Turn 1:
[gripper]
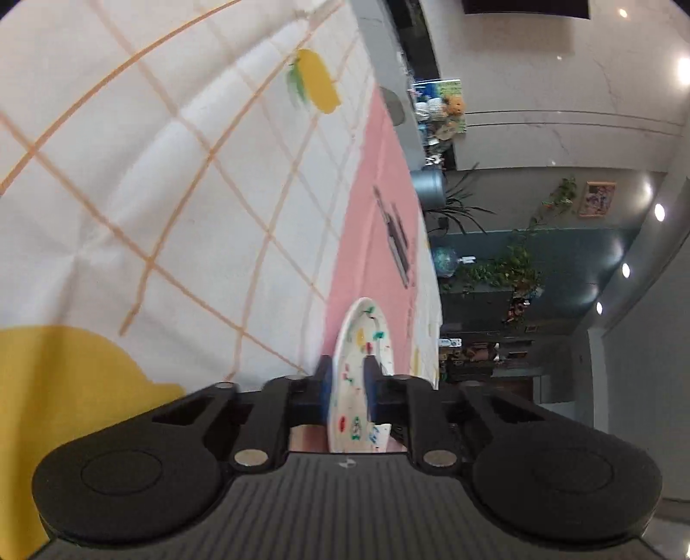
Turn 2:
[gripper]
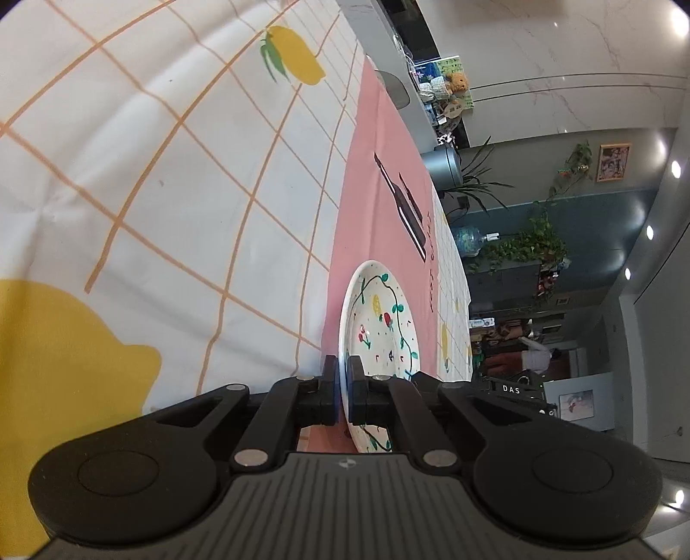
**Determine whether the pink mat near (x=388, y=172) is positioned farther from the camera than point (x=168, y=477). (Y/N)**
Y

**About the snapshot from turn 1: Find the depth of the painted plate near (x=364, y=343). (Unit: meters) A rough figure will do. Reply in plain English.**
The estimated depth of the painted plate near (x=364, y=343) from the camera is 0.20 meters.

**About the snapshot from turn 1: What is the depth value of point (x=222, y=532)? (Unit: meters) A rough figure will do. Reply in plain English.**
The estimated depth of point (x=222, y=532) from the camera is 0.04 meters.

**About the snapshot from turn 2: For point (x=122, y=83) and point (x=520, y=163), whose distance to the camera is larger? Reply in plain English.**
Seen from the camera, of point (x=122, y=83) and point (x=520, y=163) the further one is point (x=520, y=163).

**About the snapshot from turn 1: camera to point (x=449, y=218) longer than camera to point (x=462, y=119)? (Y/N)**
Y

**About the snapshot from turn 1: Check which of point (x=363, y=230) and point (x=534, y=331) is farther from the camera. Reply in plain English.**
Looking at point (x=363, y=230) and point (x=534, y=331), the one further back is point (x=534, y=331).

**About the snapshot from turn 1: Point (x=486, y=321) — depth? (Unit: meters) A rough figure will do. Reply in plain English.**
Point (x=486, y=321) sits 3.62 meters from the camera.

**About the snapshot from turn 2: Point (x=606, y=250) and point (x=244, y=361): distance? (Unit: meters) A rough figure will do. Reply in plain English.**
The direct distance between point (x=606, y=250) and point (x=244, y=361) works out to 3.79 meters.

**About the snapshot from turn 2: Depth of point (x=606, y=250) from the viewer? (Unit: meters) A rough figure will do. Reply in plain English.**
Point (x=606, y=250) appears at a camera distance of 2.59 meters.

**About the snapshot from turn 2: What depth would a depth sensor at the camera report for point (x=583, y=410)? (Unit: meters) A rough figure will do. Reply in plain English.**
Point (x=583, y=410) is at a depth of 3.26 meters.

